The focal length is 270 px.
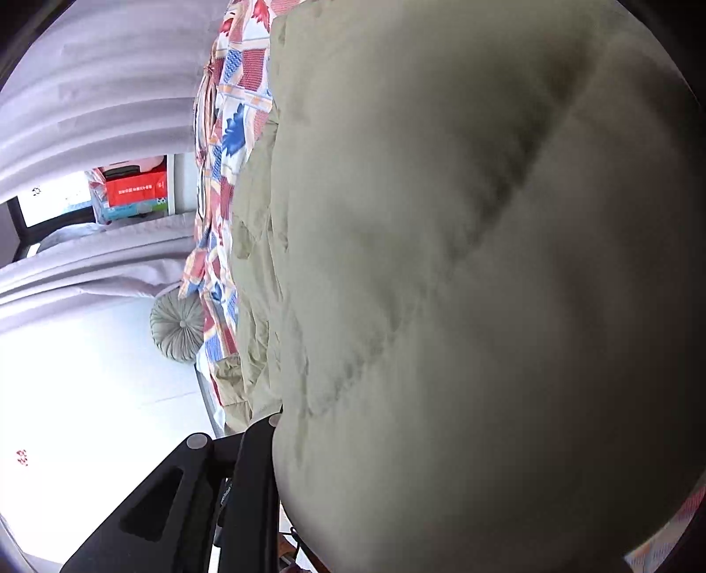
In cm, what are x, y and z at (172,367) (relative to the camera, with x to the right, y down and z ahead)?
(-81.2, 30.8, 106.3)

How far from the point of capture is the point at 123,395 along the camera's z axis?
0.889 m

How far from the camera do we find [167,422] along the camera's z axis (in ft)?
3.069

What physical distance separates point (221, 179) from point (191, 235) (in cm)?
76.5

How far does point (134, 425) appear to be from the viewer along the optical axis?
0.852 meters

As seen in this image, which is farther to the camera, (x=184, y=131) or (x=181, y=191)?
(x=181, y=191)

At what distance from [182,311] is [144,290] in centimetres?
22.8

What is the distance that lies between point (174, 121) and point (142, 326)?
0.958 m

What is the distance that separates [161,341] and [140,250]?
0.436 m

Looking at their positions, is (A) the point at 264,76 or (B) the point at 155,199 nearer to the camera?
(A) the point at 264,76

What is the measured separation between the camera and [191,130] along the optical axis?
2.388 ft

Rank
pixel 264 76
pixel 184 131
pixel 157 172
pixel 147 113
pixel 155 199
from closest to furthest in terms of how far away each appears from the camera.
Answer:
pixel 264 76, pixel 147 113, pixel 184 131, pixel 157 172, pixel 155 199

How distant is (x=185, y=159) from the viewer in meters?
0.903

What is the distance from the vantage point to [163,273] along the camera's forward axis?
1.060 metres

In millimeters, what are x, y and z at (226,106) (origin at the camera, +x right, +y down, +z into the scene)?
(-263, -431, 441)

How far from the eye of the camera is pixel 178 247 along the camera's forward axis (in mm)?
1101

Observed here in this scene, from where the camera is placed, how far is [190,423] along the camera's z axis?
98.1 centimetres

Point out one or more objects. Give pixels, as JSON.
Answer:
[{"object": "grey curtain", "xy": [88, 87]}]
